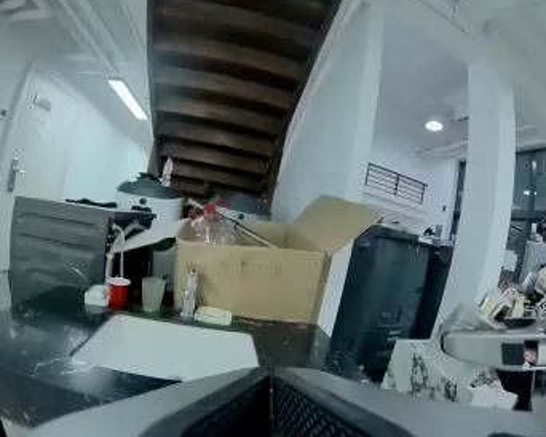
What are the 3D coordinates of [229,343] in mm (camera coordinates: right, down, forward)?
(-128, 359, 626)

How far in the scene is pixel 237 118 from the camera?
2.19m

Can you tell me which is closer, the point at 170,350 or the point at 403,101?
the point at 170,350

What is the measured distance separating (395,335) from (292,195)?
1381mm

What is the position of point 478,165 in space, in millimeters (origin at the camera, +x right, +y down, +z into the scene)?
(1285, -371, 1240)

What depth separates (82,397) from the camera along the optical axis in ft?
0.94

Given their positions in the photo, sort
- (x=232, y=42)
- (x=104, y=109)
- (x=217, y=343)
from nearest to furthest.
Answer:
(x=217, y=343) < (x=232, y=42) < (x=104, y=109)

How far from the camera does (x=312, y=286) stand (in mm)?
868

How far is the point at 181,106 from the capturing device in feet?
6.80

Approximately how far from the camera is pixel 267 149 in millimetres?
2478

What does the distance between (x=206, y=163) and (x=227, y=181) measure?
12.70 inches

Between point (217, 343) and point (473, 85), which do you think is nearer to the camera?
point (217, 343)

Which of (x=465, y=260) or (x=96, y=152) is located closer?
(x=465, y=260)

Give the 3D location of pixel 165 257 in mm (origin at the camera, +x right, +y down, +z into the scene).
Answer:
(-764, 267, 1599)

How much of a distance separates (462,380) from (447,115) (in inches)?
158.51

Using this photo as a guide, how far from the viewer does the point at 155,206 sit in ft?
5.51

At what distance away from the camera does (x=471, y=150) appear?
1.30 m

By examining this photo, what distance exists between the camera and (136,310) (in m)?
0.70

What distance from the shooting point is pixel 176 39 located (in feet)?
5.28

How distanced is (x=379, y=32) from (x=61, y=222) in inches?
75.11

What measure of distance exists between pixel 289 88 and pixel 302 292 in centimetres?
181.8

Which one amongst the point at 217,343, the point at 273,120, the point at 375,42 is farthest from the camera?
the point at 273,120

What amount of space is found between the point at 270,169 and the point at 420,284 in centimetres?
189.6
